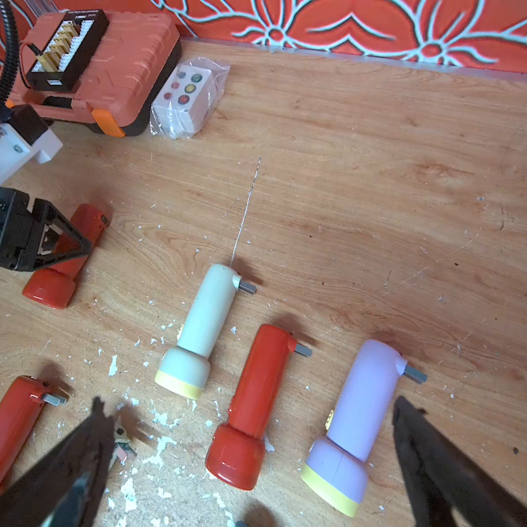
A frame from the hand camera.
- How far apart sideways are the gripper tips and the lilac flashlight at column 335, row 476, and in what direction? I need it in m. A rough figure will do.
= right: 0.06
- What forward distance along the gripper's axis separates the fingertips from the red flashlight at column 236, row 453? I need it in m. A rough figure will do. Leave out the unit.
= 0.08
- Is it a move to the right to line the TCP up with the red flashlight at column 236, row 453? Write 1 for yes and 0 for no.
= 0
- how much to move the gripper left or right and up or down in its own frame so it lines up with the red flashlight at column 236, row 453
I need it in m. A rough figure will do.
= left: 0.01, down: 0.15
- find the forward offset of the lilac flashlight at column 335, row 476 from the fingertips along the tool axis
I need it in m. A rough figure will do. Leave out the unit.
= 0.07
